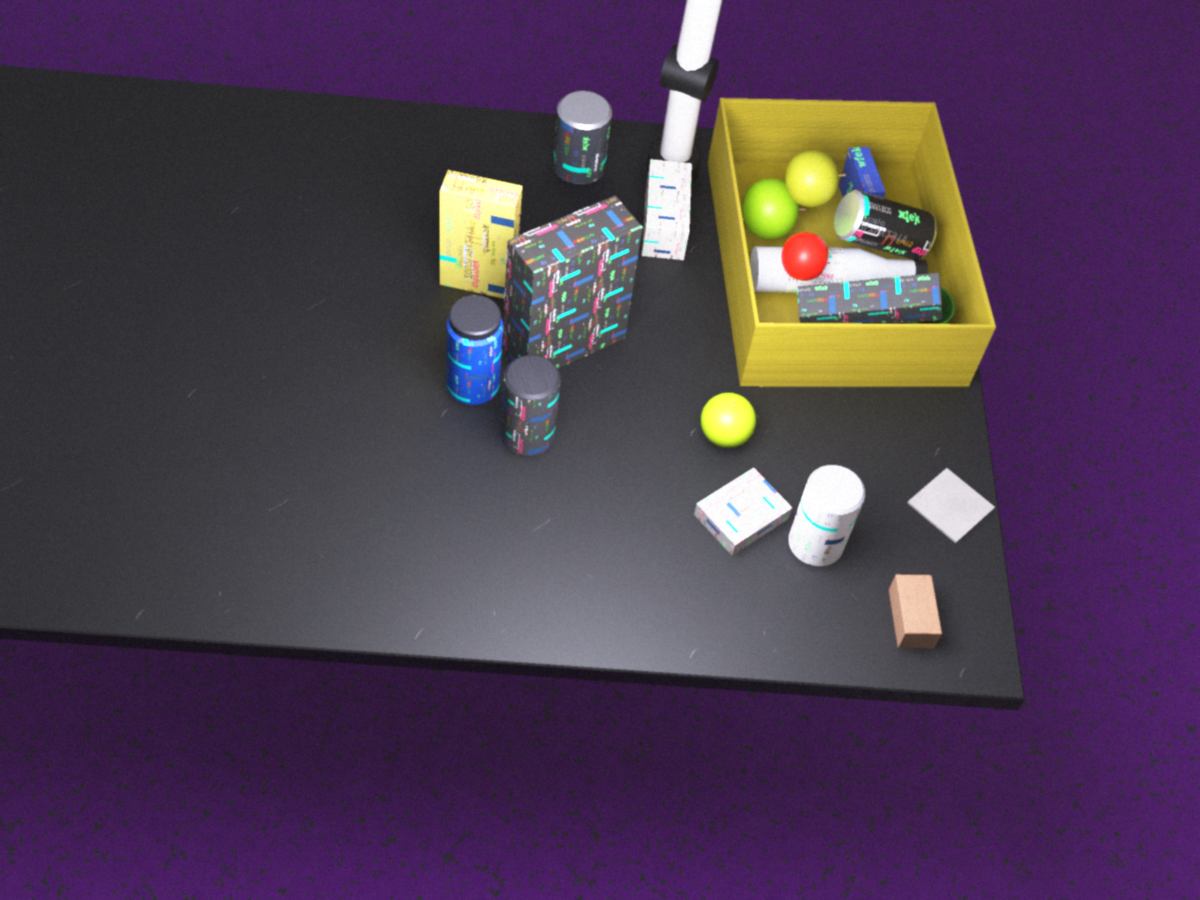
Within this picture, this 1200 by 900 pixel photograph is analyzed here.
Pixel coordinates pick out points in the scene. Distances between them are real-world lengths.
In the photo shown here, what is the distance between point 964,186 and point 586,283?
5.099 feet

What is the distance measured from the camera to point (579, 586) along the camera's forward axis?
179.0 centimetres

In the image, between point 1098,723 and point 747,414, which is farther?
point 1098,723

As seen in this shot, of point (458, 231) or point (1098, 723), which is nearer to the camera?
point (458, 231)

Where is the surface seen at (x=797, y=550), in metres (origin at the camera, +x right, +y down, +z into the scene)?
(0.232, 0.118, 1.824)

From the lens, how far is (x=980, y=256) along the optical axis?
3064 millimetres

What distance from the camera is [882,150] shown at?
220.5 centimetres

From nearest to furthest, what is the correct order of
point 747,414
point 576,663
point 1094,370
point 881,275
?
point 576,663
point 747,414
point 881,275
point 1094,370

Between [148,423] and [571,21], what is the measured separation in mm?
1809

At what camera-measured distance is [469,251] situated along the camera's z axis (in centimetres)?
197.0

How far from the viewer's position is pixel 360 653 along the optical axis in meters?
1.719

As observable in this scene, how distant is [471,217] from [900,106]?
0.640 m

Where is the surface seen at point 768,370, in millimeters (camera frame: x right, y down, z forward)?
(212, -100, 1956)

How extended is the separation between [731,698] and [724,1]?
1.705 m

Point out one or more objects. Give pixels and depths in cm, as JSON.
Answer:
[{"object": "can", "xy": [581, 137], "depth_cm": 208.5}]

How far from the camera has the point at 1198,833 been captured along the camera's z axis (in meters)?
2.395

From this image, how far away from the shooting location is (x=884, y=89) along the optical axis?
3.325 metres

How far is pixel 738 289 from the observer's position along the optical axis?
6.523 ft
